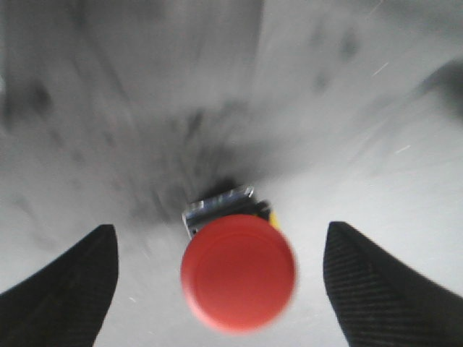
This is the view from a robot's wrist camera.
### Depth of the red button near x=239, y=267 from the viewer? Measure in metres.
0.111 metres

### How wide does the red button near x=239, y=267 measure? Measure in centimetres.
3.7 centimetres

